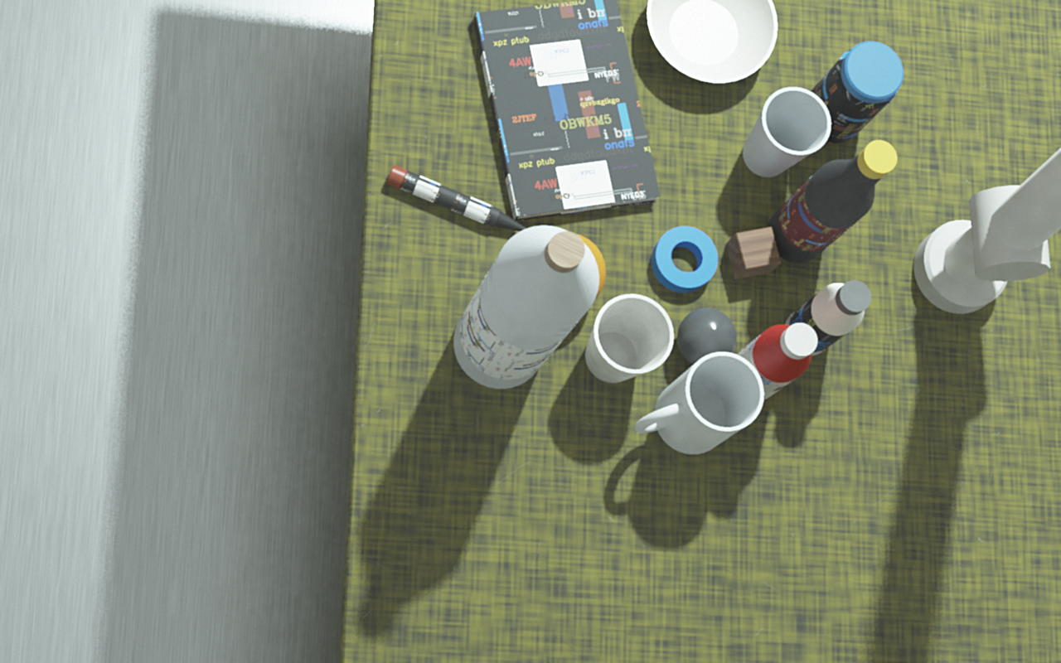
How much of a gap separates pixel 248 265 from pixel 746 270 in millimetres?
861

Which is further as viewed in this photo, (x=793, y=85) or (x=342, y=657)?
(x=793, y=85)

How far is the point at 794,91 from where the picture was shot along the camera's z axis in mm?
1802

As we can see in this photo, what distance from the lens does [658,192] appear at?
6.012ft

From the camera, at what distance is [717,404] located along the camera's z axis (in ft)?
5.918

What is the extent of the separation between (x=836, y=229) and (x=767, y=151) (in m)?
0.111

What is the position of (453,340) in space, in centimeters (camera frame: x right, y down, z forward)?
(-7.2, 0.8, 177.4)

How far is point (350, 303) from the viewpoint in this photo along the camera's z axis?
8.094 ft

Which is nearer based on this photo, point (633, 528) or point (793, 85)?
point (633, 528)

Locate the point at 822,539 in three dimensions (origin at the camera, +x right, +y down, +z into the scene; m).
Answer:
(0.279, 0.198, 1.795)

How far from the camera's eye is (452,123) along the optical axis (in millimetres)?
1828

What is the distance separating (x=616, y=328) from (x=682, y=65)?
0.284 m

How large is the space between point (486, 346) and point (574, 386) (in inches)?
6.00

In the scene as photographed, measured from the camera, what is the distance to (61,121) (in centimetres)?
245.5

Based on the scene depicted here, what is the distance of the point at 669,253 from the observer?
1.817m

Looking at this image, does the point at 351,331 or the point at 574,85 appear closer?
the point at 574,85

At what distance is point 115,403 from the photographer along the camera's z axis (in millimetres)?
2378
